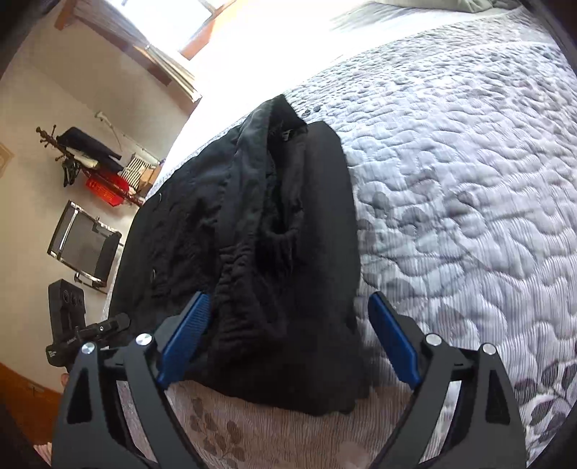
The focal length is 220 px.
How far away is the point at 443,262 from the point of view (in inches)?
4.52

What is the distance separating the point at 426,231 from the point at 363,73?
0.319 m

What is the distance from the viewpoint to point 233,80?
954 millimetres

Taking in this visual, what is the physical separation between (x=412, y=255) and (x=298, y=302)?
0.083 meters

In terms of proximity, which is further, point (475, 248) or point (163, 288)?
point (163, 288)

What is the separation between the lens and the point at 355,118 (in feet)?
0.776

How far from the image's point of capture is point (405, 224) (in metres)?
0.143

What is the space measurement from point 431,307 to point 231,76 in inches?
58.83

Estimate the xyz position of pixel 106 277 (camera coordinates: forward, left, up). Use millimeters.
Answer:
(1327, 1509, -337)

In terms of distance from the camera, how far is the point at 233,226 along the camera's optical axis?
121 mm

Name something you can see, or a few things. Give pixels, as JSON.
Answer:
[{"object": "pants", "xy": [274, 231]}, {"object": "coat rack", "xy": [53, 142]}, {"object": "framed panel", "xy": [83, 245]}]

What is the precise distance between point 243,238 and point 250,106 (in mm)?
560

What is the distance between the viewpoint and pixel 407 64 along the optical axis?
229 mm

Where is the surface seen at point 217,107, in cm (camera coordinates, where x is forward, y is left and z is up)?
(79.1, 31.0, 55.4)

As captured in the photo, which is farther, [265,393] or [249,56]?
[249,56]

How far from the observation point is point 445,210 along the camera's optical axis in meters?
0.125

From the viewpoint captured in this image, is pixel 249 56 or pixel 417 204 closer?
pixel 417 204

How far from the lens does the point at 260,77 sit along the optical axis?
665 millimetres
